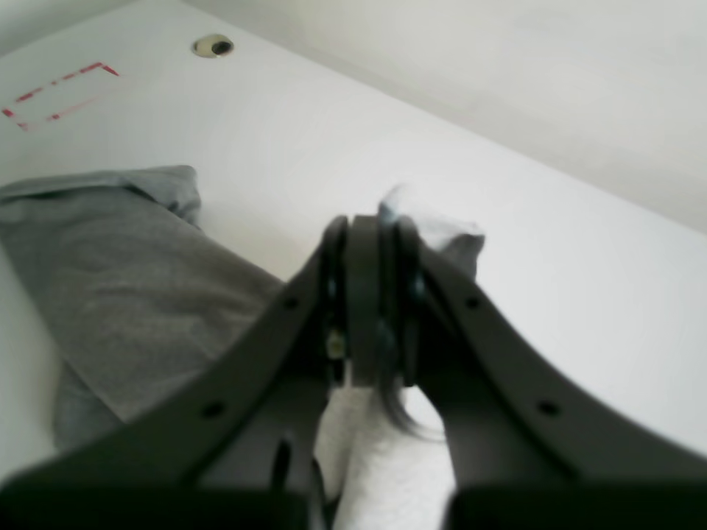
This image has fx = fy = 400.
Operator: How far away does the surface at (607, 246) sit from the point where this was shot?
Robot: 46.1 centimetres
Operator: Looking at this photo, what's the depth of the surface at (627, 361)?
Robot: 37.8 centimetres
Operator: Depth reading at the surface at (303, 49)?
Robot: 68.5 centimetres
